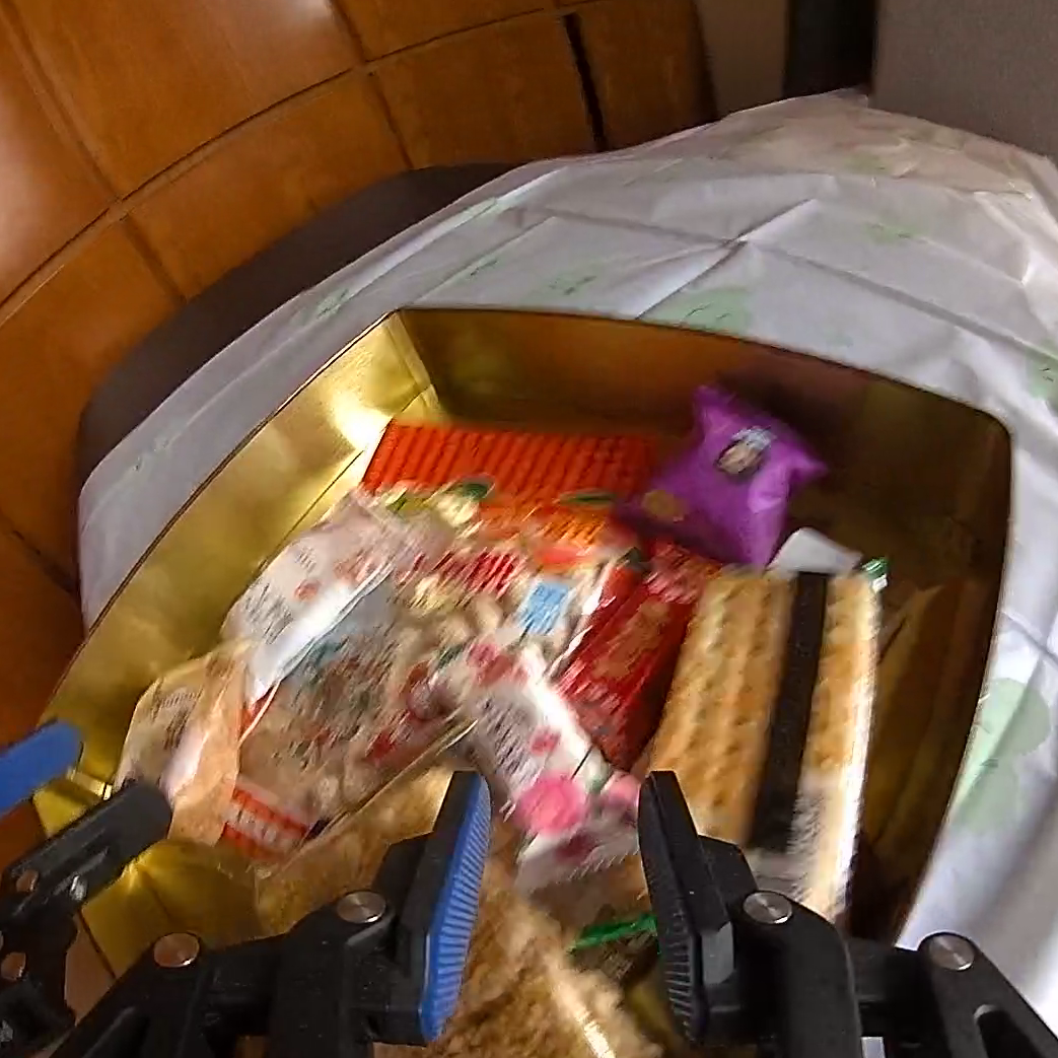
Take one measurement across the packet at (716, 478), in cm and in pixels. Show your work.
True span ≈ 4.1 cm
Opposite edges: (677, 454), (786, 522)
Span in the image = √((786 - 677)² + (522 - 454)²) = 128 px
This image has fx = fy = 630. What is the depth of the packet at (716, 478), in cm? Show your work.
Distance from the camera = focal length × true span / span in the image = 630 × 4.1 / 128 = 20.2 cm
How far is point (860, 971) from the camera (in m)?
0.070
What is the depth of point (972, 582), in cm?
16.7
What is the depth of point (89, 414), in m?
0.536
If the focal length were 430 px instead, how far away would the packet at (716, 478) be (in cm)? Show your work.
Distance from the camera = focal length × true span / span in the image = 430 × 4.1 / 128 = 13.8 cm
